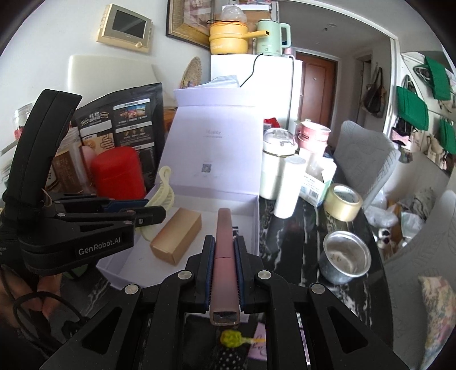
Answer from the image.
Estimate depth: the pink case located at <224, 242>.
The pink case located at <224, 242> appears at a camera distance of 118mm.
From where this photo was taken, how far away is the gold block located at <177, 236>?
From the lens, the gold block located at <177, 236> is about 270mm away.
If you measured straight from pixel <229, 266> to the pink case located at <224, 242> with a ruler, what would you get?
The straight-line distance between pixel <229, 266> and the pink case located at <224, 242> is 23mm.
